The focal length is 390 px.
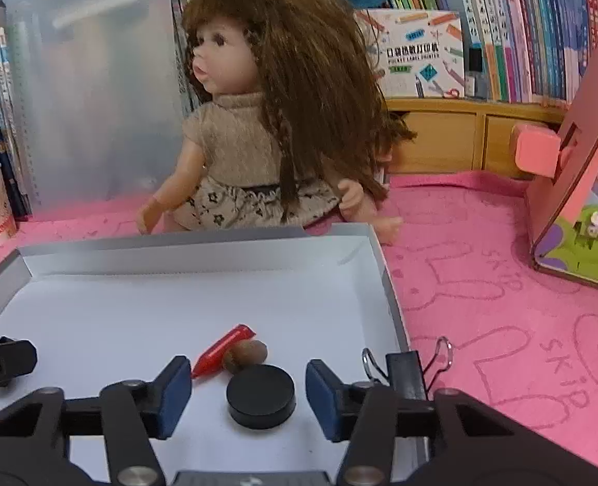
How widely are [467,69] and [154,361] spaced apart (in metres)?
0.410

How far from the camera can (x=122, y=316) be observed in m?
0.242

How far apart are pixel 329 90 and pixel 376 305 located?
15.0 cm

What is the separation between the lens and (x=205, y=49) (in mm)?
276

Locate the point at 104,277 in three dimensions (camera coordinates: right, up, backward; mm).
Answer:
(-157, -26, -284)

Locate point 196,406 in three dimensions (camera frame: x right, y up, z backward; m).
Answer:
(-0.051, -0.083, -0.180)

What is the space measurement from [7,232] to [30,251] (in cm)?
16.0

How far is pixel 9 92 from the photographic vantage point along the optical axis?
35.8 centimetres

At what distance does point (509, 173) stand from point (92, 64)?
490mm

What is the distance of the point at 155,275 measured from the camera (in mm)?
282

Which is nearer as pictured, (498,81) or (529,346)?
(529,346)

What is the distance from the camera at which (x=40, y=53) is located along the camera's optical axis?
0.350 metres

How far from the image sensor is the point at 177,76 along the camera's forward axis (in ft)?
1.212

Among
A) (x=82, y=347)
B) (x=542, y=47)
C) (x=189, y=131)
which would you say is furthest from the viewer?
(x=542, y=47)

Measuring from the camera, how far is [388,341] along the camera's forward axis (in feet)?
0.625

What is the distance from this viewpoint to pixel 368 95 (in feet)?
0.894

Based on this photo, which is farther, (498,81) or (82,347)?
(498,81)

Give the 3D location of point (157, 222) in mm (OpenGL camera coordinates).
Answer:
(-119, 19, -312)

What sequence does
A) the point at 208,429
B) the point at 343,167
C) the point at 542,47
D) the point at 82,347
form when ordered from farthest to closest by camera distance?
the point at 542,47
the point at 343,167
the point at 82,347
the point at 208,429

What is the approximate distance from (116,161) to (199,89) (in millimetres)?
150

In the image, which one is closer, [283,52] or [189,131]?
[283,52]

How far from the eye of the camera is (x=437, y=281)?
26.3 cm

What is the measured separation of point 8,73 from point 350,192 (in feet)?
1.434
